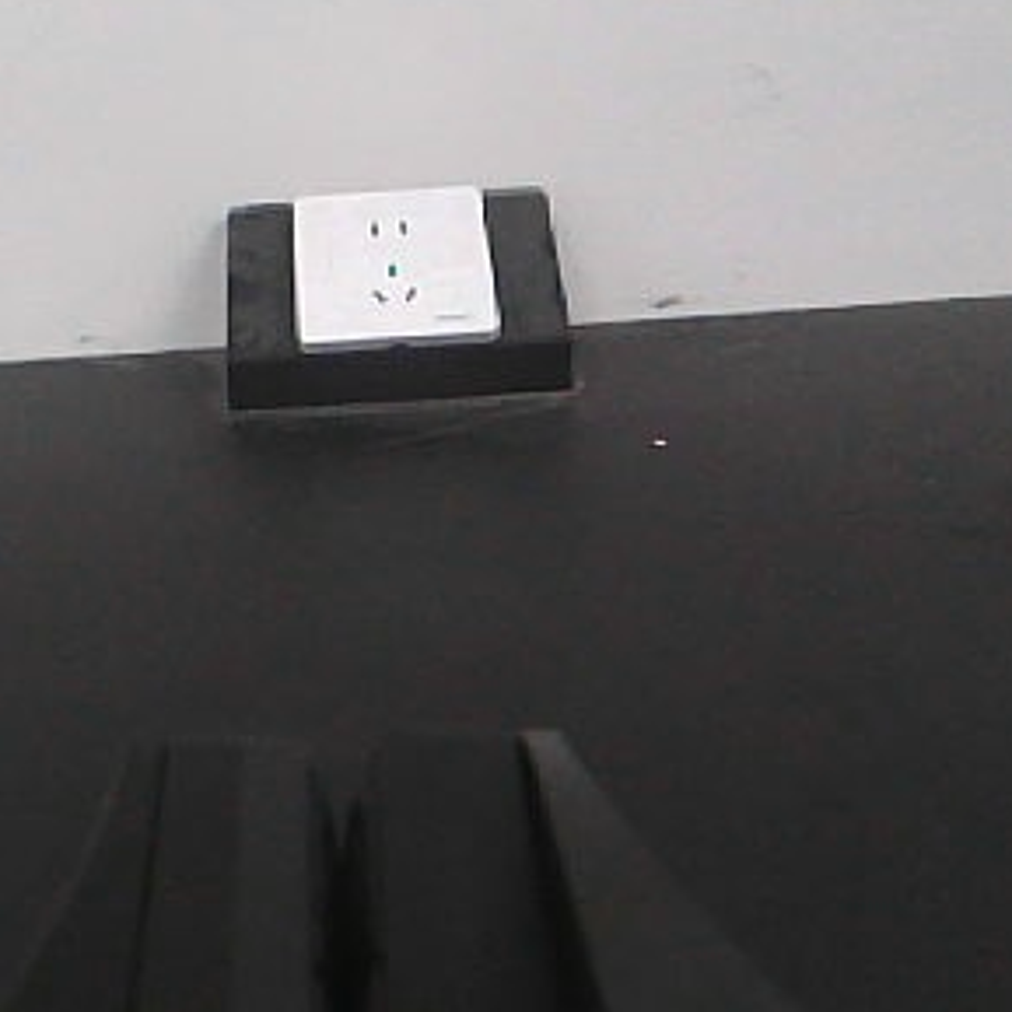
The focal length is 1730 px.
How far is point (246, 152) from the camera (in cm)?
79.7
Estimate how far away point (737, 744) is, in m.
0.460
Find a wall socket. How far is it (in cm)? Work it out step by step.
Location: (390, 264)
Edge pixels: (296, 275), (492, 262)
Span in pixels = √((492 - 296)² + (275 - 262)²) = 196 px
Real span ≈ 8.4 cm
Distance = focal length × real span / span in pixels = 1730 × 8.4 / 196 = 74.1 cm
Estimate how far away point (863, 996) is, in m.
0.369
